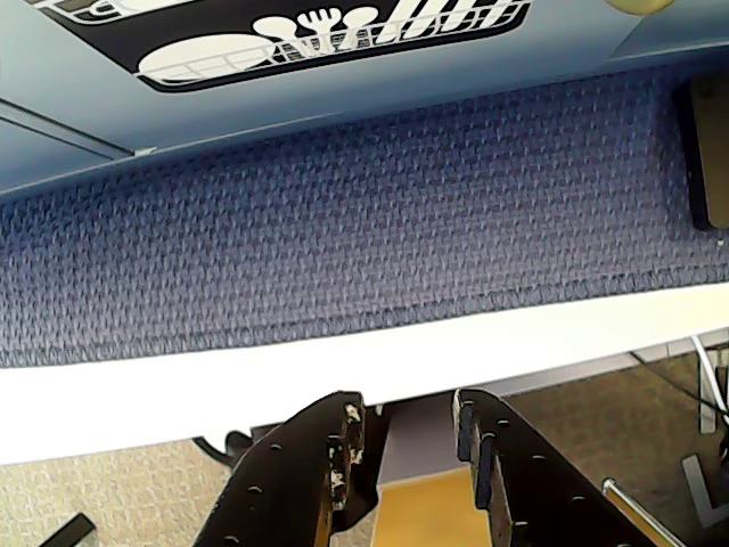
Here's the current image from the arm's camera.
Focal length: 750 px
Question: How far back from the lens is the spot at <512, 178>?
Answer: In camera coordinates, the spot at <512, 178> has a depth of 0.30 m.

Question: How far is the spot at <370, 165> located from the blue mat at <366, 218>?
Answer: The spot at <370, 165> and the blue mat at <366, 218> are 0.02 m apart.

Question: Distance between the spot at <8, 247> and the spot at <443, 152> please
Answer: As the crow flies, the spot at <8, 247> to the spot at <443, 152> is 0.19 m.

